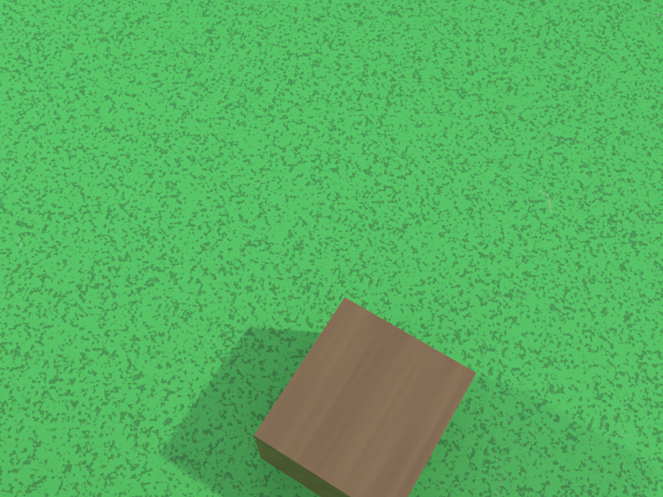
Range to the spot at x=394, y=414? ~191 mm
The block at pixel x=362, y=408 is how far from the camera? ~191 mm
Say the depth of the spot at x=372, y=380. ~194 mm
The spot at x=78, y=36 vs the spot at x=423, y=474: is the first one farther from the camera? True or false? true
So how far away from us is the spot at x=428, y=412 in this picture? ~191 mm
